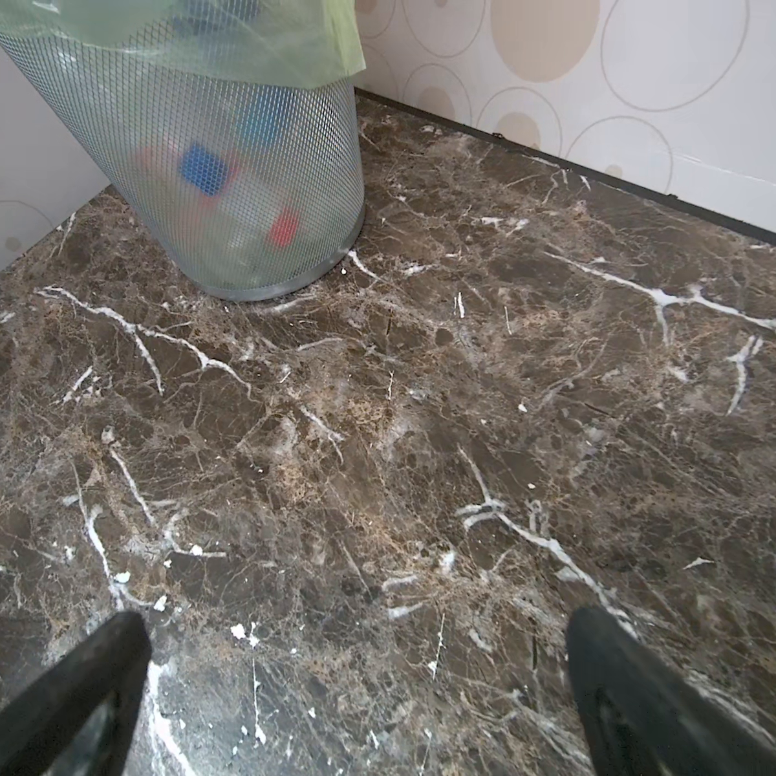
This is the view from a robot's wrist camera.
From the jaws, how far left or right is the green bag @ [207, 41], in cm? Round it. Left 8 centimetres.
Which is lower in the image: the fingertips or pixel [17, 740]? Pixel [17, 740].
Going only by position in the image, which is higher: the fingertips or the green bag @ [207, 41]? The green bag @ [207, 41].
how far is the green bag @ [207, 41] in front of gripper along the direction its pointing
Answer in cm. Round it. Approximately 22 centimetres.
